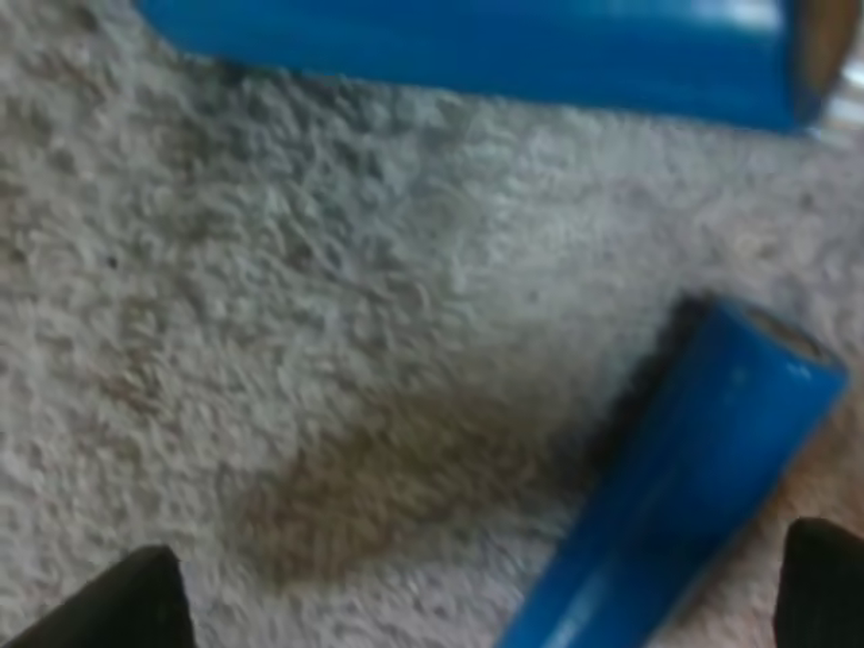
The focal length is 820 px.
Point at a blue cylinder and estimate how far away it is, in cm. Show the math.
Location: (748, 390)
Edges: (616, 466), (730, 544)
Size in pixels = √((730 − 616)² + (544 − 466)²) = 138 px
Real size ≈ 1.7 cm
Distance from the camera = focal length × real size / size in pixels = 820 × 1.7 / 138 = 10.1 cm
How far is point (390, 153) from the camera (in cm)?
9.5
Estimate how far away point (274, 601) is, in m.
0.125
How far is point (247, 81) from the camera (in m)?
0.092
